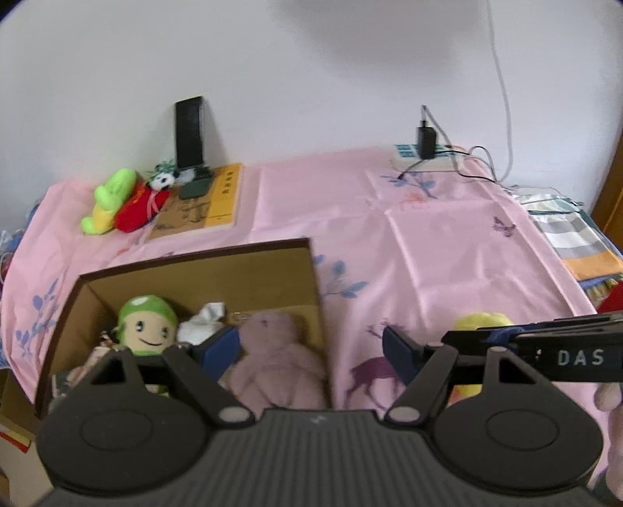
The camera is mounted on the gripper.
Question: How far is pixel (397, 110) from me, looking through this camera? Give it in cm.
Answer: 62.8 cm

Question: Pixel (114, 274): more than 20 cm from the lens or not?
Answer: yep

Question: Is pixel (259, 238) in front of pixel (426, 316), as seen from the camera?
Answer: nope

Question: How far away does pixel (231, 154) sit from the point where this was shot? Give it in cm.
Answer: 66.2 cm

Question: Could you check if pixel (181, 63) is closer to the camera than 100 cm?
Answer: yep

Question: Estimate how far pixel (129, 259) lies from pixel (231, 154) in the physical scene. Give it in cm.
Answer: 35.5 cm

